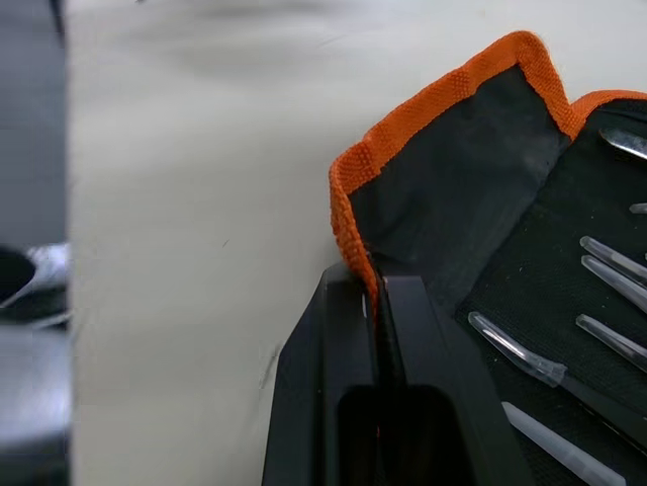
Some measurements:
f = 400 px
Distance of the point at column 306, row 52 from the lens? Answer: 203 mm
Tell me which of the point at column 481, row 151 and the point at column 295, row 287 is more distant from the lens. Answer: the point at column 481, row 151
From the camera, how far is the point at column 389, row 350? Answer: 63 mm
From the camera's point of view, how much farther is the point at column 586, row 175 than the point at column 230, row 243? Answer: 29 mm
